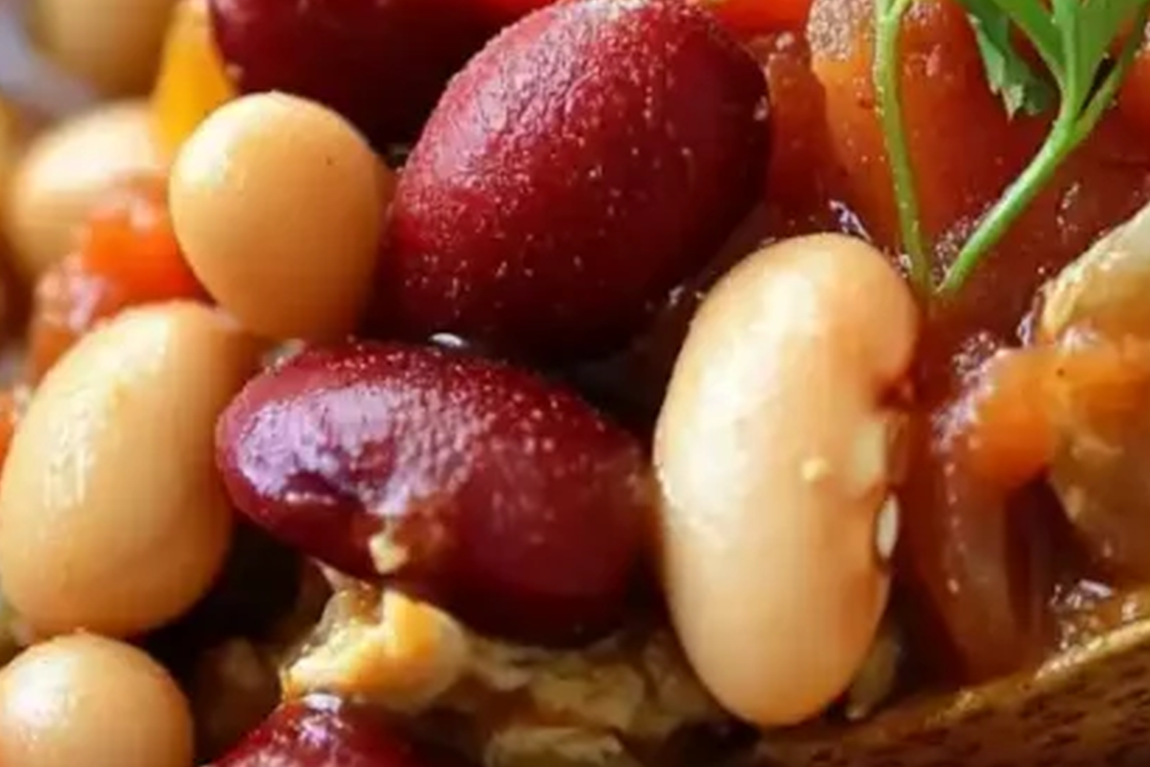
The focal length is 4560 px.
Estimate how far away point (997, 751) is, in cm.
15.7
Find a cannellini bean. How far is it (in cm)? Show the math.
Location: (782, 471)
Endpoints: (754, 723), (812, 236)
Size in the image = √((812 - 754)² + (723 - 236)²) = 490 px
True size ≈ 1.6 cm
Distance = focal length · true size / size in the image = 4560 · 1.6 / 490 = 14.9 cm
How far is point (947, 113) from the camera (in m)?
0.154
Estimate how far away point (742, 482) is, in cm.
14.8
